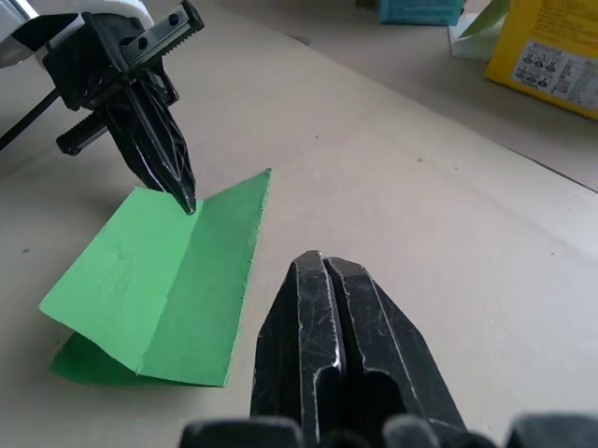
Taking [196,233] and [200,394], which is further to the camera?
[196,233]

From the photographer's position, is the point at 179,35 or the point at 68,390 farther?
the point at 179,35

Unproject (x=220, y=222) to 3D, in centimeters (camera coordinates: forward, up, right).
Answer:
(19.9, -0.1, -4.3)

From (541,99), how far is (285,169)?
0.207 meters

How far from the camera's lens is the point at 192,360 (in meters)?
0.145

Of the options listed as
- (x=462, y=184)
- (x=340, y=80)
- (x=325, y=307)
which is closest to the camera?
(x=325, y=307)

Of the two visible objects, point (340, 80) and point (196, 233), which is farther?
point (340, 80)

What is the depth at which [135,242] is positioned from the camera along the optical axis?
6.47 inches

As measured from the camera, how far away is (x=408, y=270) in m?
0.186

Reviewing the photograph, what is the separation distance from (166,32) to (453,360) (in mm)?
199

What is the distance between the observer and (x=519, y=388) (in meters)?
0.144

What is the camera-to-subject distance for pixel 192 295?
0.559 ft

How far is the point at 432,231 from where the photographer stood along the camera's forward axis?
202mm

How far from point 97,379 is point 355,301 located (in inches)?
5.07

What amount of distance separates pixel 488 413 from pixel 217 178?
0.184m

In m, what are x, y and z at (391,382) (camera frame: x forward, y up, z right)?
(0.057, -0.025, 0.014)

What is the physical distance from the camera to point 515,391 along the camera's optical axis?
143 mm

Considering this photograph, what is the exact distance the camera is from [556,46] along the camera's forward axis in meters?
0.252

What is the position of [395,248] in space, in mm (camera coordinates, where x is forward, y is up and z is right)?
(195, -15, 51)

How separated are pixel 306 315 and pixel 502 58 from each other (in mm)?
303

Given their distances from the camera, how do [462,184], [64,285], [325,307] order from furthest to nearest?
[462,184]
[64,285]
[325,307]

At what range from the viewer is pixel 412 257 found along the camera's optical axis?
19.1cm

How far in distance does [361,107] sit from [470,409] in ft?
0.693
